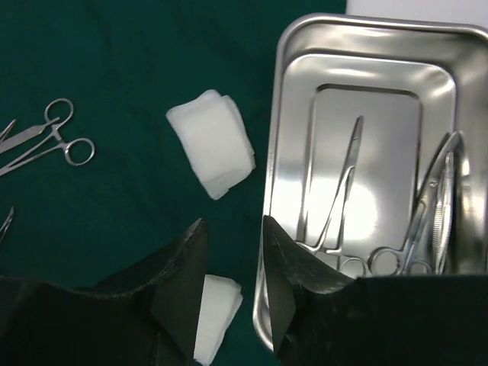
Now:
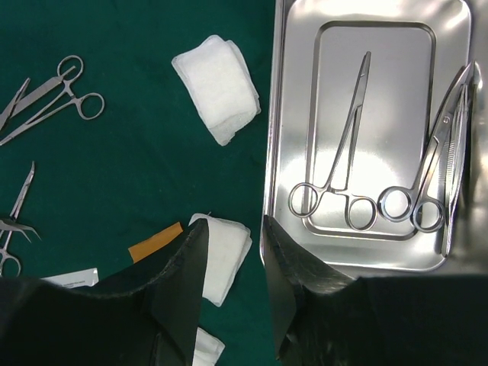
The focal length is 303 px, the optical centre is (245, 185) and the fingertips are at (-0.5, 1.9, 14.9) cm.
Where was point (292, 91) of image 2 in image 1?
[287, 147]
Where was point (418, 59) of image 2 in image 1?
[408, 124]
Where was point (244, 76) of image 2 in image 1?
[240, 133]
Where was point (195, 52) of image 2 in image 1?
[191, 105]
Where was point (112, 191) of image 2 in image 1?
[98, 241]
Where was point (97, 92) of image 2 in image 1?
[87, 138]
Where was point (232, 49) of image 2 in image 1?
[228, 105]
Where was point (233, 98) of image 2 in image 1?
[228, 154]
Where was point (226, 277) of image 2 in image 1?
[215, 335]
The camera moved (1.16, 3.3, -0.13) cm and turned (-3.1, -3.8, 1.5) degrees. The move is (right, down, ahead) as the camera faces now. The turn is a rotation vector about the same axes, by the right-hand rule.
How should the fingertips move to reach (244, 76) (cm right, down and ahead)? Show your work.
Match in image 1: (240, 133)
Lens distortion: small
Without the rotation = (240, 133) rotated by (3.1, 3.8, -1.5) degrees = (259, 116)
Disparity in y = 116 - 76 = 40 px
Pixels from centre = 116 - 185 = -69 px
Depth = (focal length * move down - pixels from centre * move ahead) / disparity = (303 * 3.3 - (-69) * (-0.13)) / 40 = (999.9 - 8.97) / 40 = 990.93 / 40 = 24.8 cm
Right of the camera = (x - centre x) * depth / focal length = (244 - 245) * 24.8 / 303 = -0.1 cm
Down from the camera = (y - centre y) * depth / focal length = (76 - 185) * 24.8 / 303 = -8.9 cm
From the fingertips = (right, down, depth) - fingertips = (-0.1, -8.9, 24.8) - (-0.5, 1.9, 14.9) = (0.4, -10.8, 9.9) cm
Between the fingers? no
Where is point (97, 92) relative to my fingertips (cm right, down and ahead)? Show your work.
Match in image 1: (87, 138)
Lens distortion: small
Without the rotation = (87, 138) rotated by (3.1, 3.8, -1.5) degrees = (109, 127)
Disparity in y = 127 - 92 = 35 px
Pixels from centre = 127 - 185 = -58 px
Depth = (focal length * move down - pixels from centre * move ahead) / disparity = (303 * 3.3 - (-58) * (-0.13)) / 35 = (999.9 - 7.54) / 35 = 992.36 / 35 = 28.4 cm
Right of the camera ~ -14.0 cm
Down from the camera ~ -8.8 cm
From the fingertips = (right, down, depth) - fingertips = (-14.0, -8.8, 28.4) - (-0.5, 1.9, 14.9) = (-13.5, -10.7, 13.5) cm
Between the fingers? no
